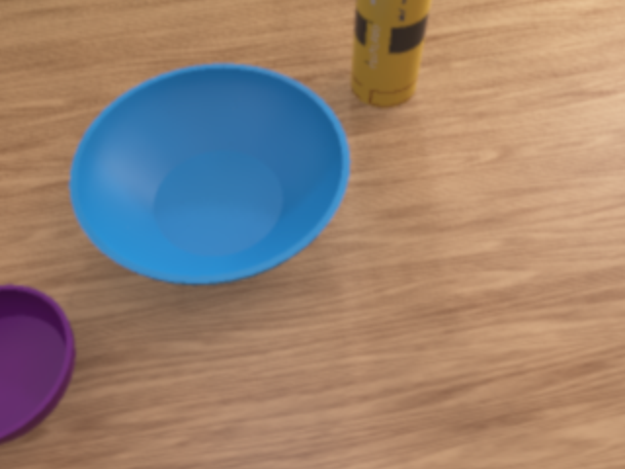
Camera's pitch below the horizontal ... 57°
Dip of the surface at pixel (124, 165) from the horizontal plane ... 44°
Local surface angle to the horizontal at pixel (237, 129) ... 40°
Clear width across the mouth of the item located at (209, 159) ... 176 mm
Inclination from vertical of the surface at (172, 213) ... 90°
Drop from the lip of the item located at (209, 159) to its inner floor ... 46 mm
